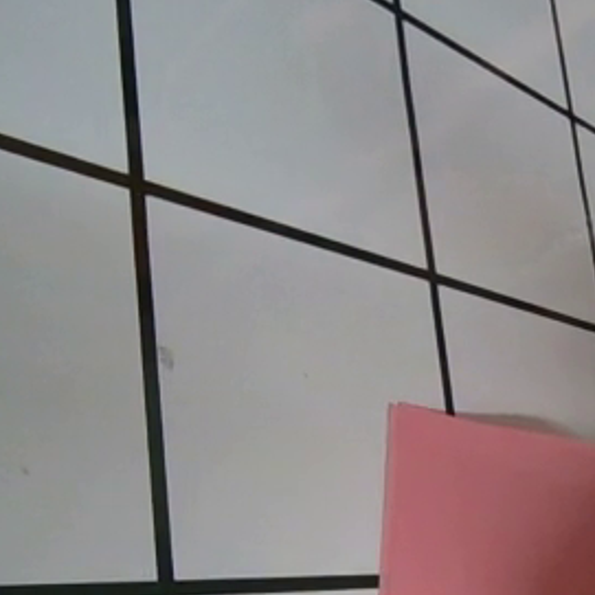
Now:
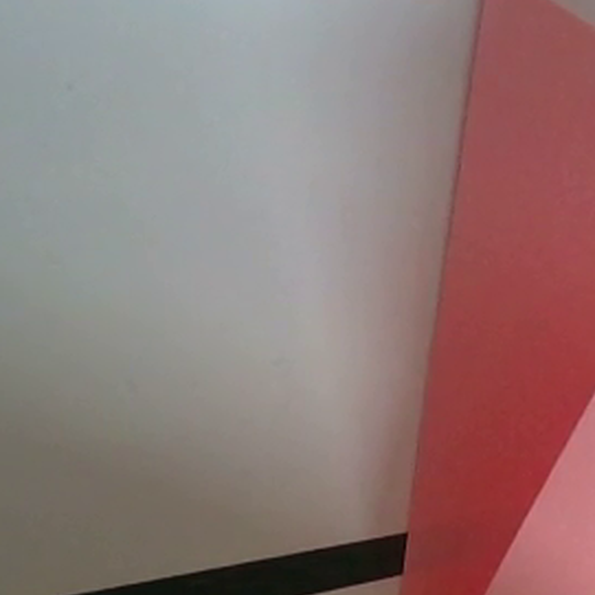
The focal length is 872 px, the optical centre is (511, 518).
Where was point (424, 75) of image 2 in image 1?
[380, 432]
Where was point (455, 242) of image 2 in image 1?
[392, 481]
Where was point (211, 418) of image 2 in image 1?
[327, 528]
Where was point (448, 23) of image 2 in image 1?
[386, 417]
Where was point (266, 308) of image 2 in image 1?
[340, 498]
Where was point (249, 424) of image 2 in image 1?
[337, 532]
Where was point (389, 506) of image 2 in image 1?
[377, 563]
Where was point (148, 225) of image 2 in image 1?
[311, 473]
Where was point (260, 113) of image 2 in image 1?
[337, 444]
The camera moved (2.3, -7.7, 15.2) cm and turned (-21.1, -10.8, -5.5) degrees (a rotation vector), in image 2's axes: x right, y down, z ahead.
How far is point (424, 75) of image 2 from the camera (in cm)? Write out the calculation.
Same point in image 1: (380, 432)
Lens distortion: small
With the camera's turn undone = (380, 432) rotated by (21.1, 10.8, 5.5) degrees = (568, 75)
Disparity in x = 568 - 424 = 144 px
Pixels from centre = 568 - 511 = 57 px
Depth = (focal length * move right - pixels from centre * move ahead) / disparity = (872 * 2.3 - 57 * 15.2) / 144 = (2005.6 - 866.4) / 144 = 1139.2 / 144 = 7.9 cm
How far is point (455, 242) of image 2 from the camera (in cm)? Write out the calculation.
Same point in image 1: (392, 481)
Lens distortion: small
With the camera's turn undone = (392, 481) rotated by (21.1, 10.8, 5.5) degrees = (577, 135)
Disparity in x = 577 - 455 = 122 px
Pixels from centre = 577 - 511 = 66 px
Depth = (focal length * move right - pixels from centre * move ahead) / disparity = (872 * 2.3 - 66 * 15.2) / 122 = (2005.6 - 1003.2) / 122 = 1002.4 / 122 = 8.2 cm
